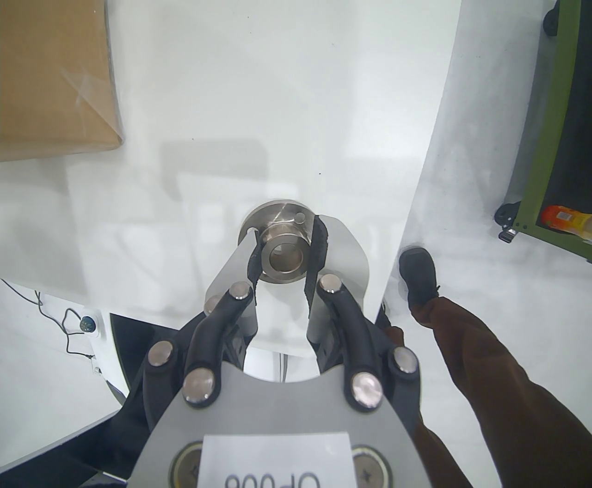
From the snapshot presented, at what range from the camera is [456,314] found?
0.622 m

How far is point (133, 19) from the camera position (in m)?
0.122

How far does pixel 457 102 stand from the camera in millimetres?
589

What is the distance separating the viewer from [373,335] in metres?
0.074

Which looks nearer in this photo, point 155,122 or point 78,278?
point 155,122

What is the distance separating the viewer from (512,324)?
77.8 centimetres

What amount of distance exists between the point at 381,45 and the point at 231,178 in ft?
0.380

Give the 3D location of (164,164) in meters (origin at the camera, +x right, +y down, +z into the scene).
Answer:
(-0.086, -0.049, 0.148)

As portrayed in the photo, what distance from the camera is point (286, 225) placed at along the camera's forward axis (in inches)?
5.05

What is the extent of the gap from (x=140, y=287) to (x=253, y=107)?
0.171 m

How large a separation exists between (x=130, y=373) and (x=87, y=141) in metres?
0.790

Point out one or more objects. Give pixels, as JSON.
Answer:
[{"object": "small metal flanged ring", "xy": [278, 216]}, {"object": "orange bottle", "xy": [566, 218]}]

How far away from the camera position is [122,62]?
13.3 cm

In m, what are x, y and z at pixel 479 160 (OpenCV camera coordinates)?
(0.571, -0.228, 0.630)

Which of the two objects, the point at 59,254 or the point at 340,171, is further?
the point at 59,254

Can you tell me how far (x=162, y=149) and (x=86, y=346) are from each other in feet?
5.216

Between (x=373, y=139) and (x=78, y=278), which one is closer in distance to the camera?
(x=373, y=139)

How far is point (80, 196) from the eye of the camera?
171 millimetres
